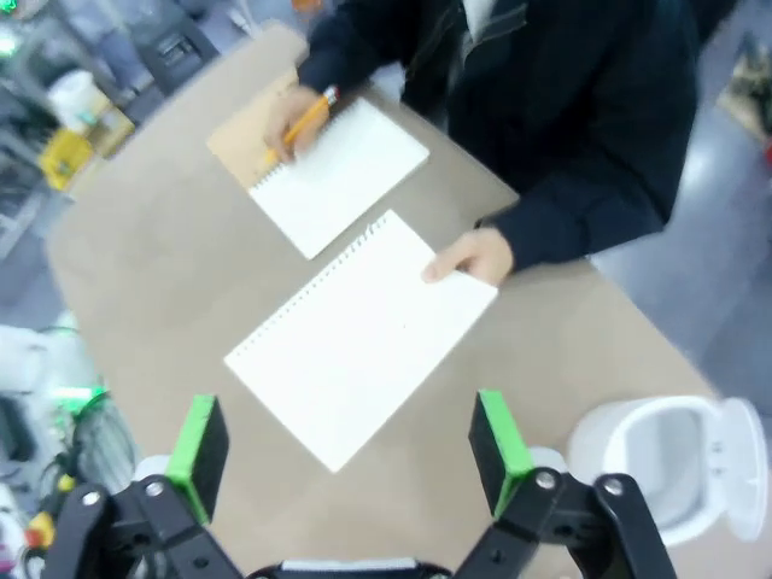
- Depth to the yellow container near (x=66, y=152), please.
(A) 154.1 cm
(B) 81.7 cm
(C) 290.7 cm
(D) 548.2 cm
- (A) 154.1 cm
